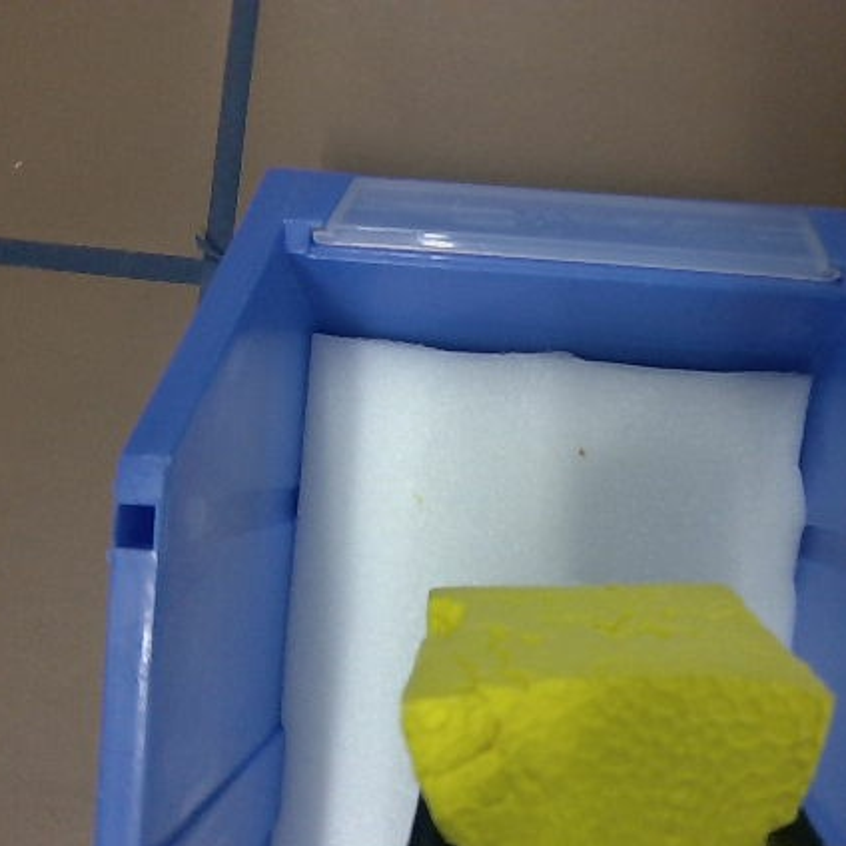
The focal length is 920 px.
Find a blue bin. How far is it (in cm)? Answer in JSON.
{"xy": [677, 284], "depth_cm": 27.6}
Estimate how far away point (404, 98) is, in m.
0.339
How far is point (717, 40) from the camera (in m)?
0.337
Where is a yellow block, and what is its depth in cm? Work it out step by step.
Location: (615, 739)
Opposite edges: (416, 771), (813, 771)
Apparent span = 813 − 416 = 397 px
Physical span ≈ 5.6 cm
Depth = focal length × physical span / apparent span = 920 × 5.6 / 397 = 13.0 cm
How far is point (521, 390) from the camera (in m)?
0.310
